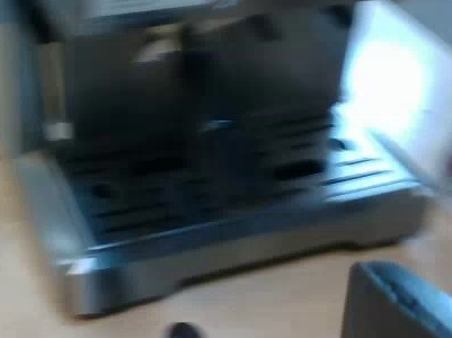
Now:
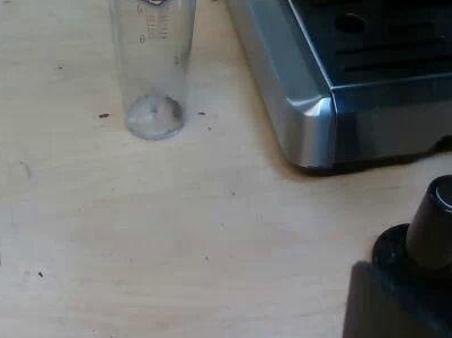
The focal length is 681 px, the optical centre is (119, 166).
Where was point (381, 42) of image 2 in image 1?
[129, 204]
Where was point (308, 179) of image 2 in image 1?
[84, 322]
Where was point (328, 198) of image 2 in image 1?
out of view
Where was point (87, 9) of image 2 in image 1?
out of view
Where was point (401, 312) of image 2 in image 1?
on the gripper
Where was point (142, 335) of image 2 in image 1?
out of view
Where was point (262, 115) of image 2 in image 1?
[41, 266]
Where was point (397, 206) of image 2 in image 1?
out of view
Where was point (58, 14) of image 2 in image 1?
out of view
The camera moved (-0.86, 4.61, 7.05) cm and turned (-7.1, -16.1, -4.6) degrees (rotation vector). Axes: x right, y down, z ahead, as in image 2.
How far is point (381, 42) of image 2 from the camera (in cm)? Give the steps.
In image 1: (129, 204)
Lens distortion: small
With the camera's turn undone = (129, 204) rotated by (7.1, 16.1, 4.6) degrees = (327, 128)
Disparity in y = 128 - 42 = 86 px
Pixels from centre = 128 - 166 = -38 px
Depth = (focal length × move down - pixels from centre × move ahead) / disparity = (681 × 4.61 - (-38) × 7.05) / 86 = (3139.41 - (-267.9)) / 86 = 3407.31 / 86 = 39.6 cm
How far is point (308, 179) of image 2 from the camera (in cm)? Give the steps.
In image 1: (84, 322)
Lens distortion: small
With the camera's turn undone = (84, 322) rotated by (7.1, 16.1, 4.6) degrees = (268, 242)
Disparity in y = 242 - 179 = 63 px
Pixels from centre = 242 - 166 = 76 px
Depth = (focal length × move down - pixels from centre × move ahead) / disparity = (681 × 4.61 - 76 × 7.05) / 63 = (3139.41 - 535.8) / 63 = 2603.61 / 63 = 41.3 cm
